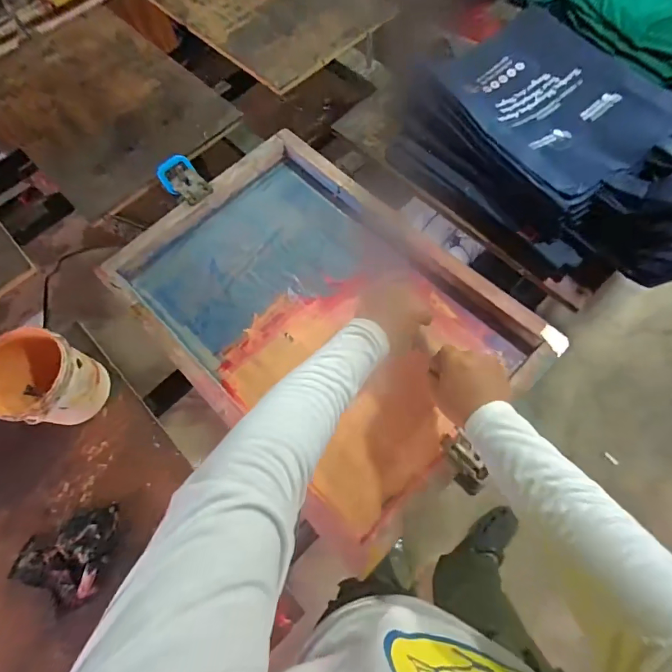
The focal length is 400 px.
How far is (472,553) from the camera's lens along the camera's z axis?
4.007 feet

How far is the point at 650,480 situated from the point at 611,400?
30.0cm

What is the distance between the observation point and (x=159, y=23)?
1.915 m

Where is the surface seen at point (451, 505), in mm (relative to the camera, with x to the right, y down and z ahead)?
(410, 601, 1435)

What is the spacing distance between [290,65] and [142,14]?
1.475 metres

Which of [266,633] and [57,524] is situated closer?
[266,633]

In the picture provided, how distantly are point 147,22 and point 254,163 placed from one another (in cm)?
174.3

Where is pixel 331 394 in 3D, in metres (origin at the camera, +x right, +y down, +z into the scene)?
(-0.005, 0.063, 0.437)

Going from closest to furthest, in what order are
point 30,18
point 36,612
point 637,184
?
point 36,612, point 637,184, point 30,18

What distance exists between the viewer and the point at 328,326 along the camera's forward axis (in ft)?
2.231

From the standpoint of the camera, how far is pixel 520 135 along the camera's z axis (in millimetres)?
729

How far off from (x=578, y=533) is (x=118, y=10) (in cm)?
258.0

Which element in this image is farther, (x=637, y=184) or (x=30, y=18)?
(x=30, y=18)

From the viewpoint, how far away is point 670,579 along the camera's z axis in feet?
1.012

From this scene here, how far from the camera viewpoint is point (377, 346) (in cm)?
51.8

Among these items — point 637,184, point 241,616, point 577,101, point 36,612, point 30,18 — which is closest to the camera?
point 241,616

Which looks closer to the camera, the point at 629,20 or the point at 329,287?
the point at 329,287

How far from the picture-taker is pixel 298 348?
67.2 centimetres

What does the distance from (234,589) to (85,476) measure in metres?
0.488

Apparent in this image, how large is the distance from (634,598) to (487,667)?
0.151 metres

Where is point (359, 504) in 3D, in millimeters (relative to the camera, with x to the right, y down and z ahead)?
(33, 239, 572)

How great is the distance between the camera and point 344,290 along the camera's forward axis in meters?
0.704

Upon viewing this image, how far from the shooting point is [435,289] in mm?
703
